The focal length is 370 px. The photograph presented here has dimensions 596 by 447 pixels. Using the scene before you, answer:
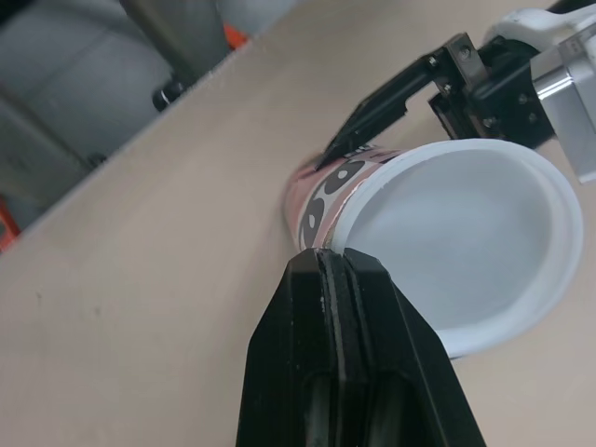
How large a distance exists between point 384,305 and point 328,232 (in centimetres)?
4.0

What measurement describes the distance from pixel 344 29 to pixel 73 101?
81.9 cm

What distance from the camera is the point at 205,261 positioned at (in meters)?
0.23

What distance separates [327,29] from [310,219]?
171mm

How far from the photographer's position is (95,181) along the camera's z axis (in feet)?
0.69

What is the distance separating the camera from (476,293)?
4.58 inches

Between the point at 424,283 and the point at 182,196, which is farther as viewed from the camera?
the point at 182,196

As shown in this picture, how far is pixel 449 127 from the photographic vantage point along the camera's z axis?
18.0 centimetres

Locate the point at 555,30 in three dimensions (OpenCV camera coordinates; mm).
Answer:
(94, -71, 132)

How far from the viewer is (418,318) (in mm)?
66

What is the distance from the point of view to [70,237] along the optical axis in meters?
0.21

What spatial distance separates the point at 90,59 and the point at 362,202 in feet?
3.15

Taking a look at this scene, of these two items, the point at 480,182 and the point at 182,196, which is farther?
the point at 182,196

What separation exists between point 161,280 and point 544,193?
20.1cm

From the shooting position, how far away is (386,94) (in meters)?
0.16

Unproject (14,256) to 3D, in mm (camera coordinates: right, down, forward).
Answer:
(-158, 18, 201)

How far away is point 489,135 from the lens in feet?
0.50

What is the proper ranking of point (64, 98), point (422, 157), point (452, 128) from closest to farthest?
point (422, 157) < point (452, 128) < point (64, 98)

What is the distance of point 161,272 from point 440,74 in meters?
0.19

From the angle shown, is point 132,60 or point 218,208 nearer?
point 218,208

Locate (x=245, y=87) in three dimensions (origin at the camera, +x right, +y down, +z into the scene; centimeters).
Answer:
(-3.3, -8.6, 22.7)

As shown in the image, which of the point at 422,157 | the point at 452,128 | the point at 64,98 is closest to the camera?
the point at 422,157

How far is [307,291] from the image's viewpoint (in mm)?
70
